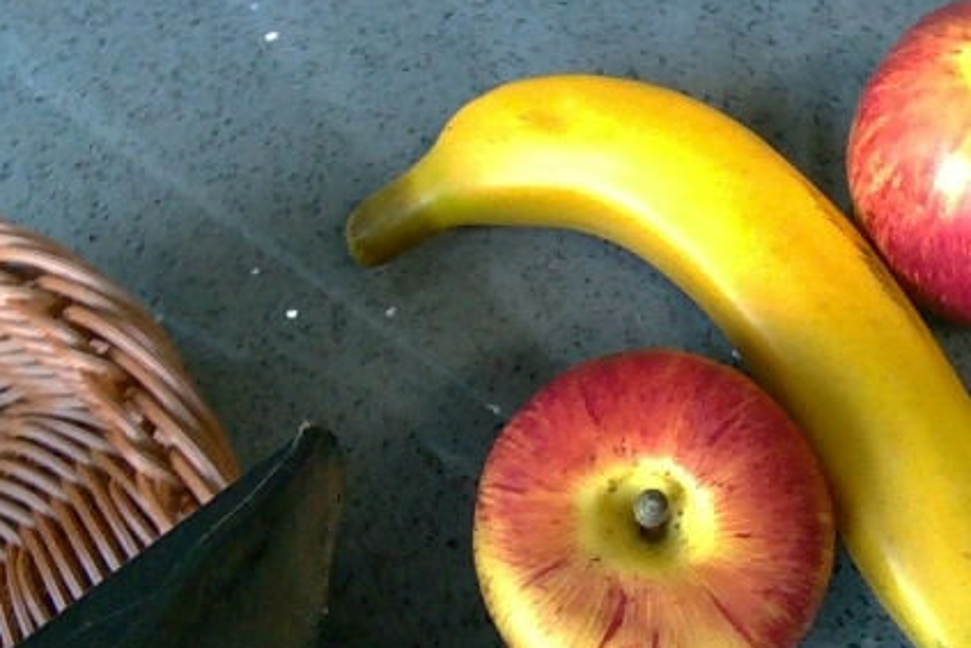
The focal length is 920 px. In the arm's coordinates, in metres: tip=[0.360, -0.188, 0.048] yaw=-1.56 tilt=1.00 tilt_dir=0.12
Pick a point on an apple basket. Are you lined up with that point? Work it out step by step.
Apple basket: pixel (53, 437)
Spot straight below the gripper: (725, 560)
Error right in the image ≈ -0.178 m
Error up in the image ≈ 0.040 m
Image right, in the arm's axes = (cos(yaw), sin(yaw)) = (cos(-1.56), sin(-1.56)) = (0.011, -1.000)
Image up, in the arm's axes = (-sin(yaw), cos(yaw)) = (1.000, 0.011)
Move = error right × image right + error up × image up = -0.178 × (0.011, -1.000) + 0.040 × (1.000, 0.011) = (0.038, 0.178) m
New position = tip + move = (0.360, -0.188) + (0.038, 0.178) = (0.398, -0.010) m
Distance to move = √(0.038² + 0.178²) = 0.182 m
Lined up (within 0.02 m)? 0.182 ≥ 0.02, so no
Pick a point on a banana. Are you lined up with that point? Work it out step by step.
Banana: pixel (634, 164)
Spot straight below the gripper: (725, 560)
Error right in the image ≈ -0.018 m
Error up in the image ≈ 0.090 m
Image right, in the arm's axes = (cos(yaw), sin(yaw)) = (cos(-1.56), sin(-1.56)) = (0.011, -1.000)
Image up, in the arm's axes = (-sin(yaw), cos(yaw)) = (1.000, 0.011)
Move = error right × image right + error up × image up = -0.018 × (0.011, -1.000) + 0.090 × (1.000, 0.011) = (0.090, 0.019) m
New position = tip + move = (0.360, -0.188) + (0.090, 0.019) = (0.450, -0.169) m
Distance to move = √(0.090² + 0.019²) = 0.092 m
Lined up (within 0.02 m)? 0.092 ≥ 0.02, so no
